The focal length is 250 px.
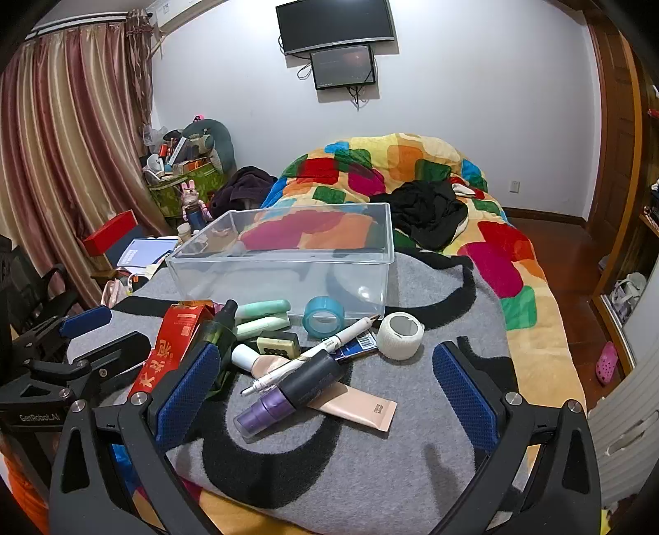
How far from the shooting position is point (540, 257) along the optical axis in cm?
115.4

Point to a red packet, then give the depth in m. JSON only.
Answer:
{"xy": [171, 350], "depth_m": 0.208}

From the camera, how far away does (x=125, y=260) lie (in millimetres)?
798

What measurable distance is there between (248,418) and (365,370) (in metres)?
0.105

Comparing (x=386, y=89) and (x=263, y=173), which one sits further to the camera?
(x=386, y=89)

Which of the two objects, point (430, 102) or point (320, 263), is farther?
point (430, 102)

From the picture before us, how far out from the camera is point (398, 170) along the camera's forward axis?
85.3 centimetres

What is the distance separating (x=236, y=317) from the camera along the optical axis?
263 millimetres

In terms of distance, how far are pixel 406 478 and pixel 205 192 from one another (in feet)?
6.356

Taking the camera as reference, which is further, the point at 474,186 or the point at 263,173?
the point at 263,173

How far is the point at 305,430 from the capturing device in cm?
16.0

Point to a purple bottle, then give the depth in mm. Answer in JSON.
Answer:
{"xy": [288, 395], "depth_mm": 158}

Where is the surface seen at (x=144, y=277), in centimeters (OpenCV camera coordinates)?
(-58.0, 1.4, 67.4)

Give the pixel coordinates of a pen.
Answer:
(313, 354)

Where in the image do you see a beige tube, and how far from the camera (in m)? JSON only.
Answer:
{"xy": [358, 407], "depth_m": 0.166}

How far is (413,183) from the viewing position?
2.498 ft

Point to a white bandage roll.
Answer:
(400, 334)

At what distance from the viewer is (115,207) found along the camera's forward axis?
135.3 centimetres

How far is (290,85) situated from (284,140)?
438 mm

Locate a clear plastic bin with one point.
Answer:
(383, 263)

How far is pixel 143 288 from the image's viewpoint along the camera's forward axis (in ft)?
1.165

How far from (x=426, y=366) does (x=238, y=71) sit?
211.8 cm

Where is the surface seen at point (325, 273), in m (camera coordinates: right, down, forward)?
(0.002, 0.001, 0.232)
